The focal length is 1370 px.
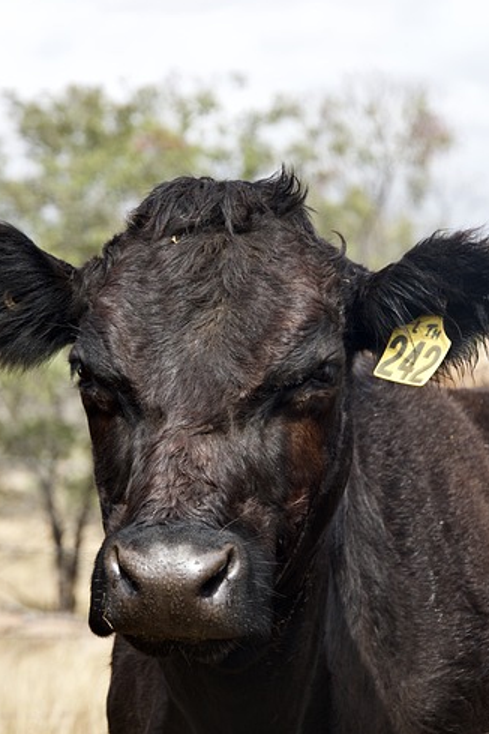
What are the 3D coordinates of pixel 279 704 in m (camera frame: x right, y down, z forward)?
(0.12, 1.11, 4.51)

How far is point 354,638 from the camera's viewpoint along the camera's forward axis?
4.68 m

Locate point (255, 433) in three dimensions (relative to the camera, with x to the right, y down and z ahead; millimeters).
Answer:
(33, 194, 4020)

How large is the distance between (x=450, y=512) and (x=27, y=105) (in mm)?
16751

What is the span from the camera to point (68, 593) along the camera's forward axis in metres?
16.4

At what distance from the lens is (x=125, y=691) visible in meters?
5.09

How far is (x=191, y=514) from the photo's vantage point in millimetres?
3743

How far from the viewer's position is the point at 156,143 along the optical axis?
1754 centimetres

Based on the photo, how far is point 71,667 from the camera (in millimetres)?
9533

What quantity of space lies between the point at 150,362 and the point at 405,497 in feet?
4.62

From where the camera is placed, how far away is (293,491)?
4157mm

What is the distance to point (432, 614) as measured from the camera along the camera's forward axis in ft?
15.6

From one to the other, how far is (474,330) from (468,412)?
3.72 feet

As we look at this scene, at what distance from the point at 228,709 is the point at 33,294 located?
1.54m

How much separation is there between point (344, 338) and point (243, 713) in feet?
4.18

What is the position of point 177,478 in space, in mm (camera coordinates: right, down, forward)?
(-186, 310, 3831)

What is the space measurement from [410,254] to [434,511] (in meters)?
1.04

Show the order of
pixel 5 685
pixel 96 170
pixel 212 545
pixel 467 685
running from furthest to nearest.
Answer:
pixel 96 170 → pixel 5 685 → pixel 467 685 → pixel 212 545

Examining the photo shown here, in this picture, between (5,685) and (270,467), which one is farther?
(5,685)

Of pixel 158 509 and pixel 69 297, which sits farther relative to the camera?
pixel 69 297

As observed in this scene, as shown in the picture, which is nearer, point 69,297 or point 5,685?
point 69,297

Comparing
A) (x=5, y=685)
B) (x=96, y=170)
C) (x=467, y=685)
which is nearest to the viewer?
(x=467, y=685)

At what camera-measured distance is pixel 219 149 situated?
56.8 feet
